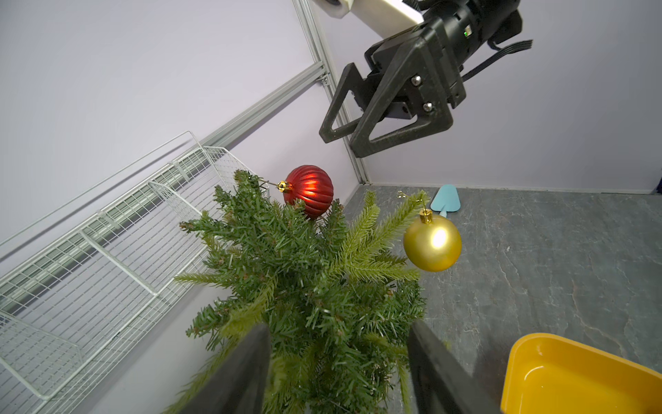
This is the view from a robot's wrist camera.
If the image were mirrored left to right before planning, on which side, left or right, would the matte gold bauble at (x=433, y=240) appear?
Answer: left
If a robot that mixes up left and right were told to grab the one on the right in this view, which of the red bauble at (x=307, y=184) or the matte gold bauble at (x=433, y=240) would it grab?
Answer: the red bauble
